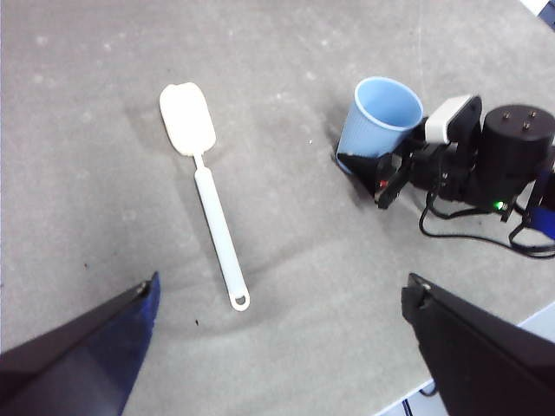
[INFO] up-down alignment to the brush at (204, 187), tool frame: down: 6.1 cm
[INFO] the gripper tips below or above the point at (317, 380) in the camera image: above
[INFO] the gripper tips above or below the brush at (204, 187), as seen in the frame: below
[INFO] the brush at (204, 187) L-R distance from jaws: left: 9.0 cm
